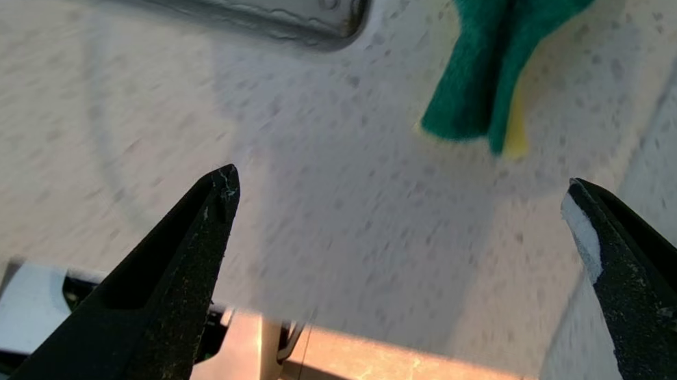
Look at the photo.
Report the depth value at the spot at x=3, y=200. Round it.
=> 17 centimetres
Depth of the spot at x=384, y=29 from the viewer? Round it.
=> 14 centimetres
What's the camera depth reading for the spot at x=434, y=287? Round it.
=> 17 centimetres
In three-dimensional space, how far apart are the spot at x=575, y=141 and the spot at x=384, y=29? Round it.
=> 8 centimetres
